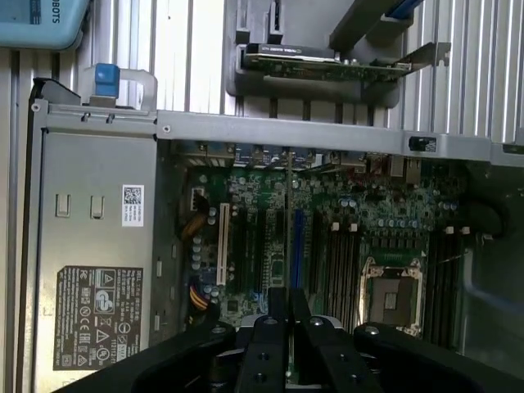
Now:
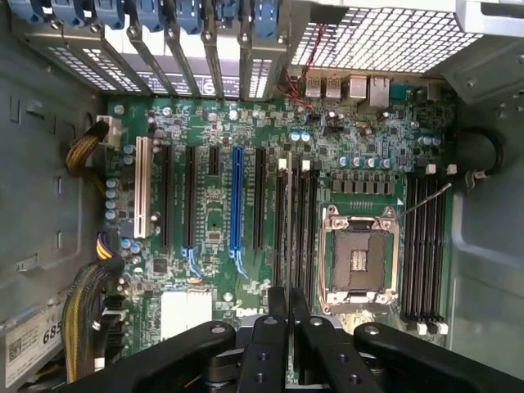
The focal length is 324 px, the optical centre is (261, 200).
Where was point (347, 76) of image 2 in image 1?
[387, 156]
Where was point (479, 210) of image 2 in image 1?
[487, 264]
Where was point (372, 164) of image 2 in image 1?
[403, 225]
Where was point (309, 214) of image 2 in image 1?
[353, 264]
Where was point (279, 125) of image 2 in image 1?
[331, 192]
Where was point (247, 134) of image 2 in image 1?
[305, 199]
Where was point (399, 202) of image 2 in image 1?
[422, 254]
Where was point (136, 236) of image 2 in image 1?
[218, 283]
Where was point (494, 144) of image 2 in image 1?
[499, 215]
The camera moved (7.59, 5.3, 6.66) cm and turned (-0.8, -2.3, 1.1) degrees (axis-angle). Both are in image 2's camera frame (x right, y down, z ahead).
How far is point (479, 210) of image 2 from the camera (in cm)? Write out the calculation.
Same point in image 1: (487, 264)
Lens distortion: small
Without the rotation = (487, 264) rotated by (0.8, 2.3, -1.1) degrees = (507, 257)
Parallax in y = 257 − 210 = 47 px
Pixels from centre = 257 − 200 = 57 px
Depth = (focal length × move down − pixels from centre × move ahead) / parallax = (324 × 5.3 − 57 × 6.66) / 47 = (1717.2 − 379.62) / 47 = 1337.58 / 47 = 28.5 cm
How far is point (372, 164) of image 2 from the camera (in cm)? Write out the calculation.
Same point in image 1: (403, 225)
Lens distortion: small
Without the rotation = (403, 225) rotated by (0.8, 2.3, -1.1) degrees = (419, 218)
Parallax in y = 218 − 164 = 54 px
Pixels from centre = 218 − 200 = 18 px
Depth = (focal length × move down − pixels from centre × move ahead) / parallax = (324 × 5.3 − 18 × 6.66) / 54 = (1717.2 − 119.88) / 54 = 1597.32 / 54 = 29.6 cm
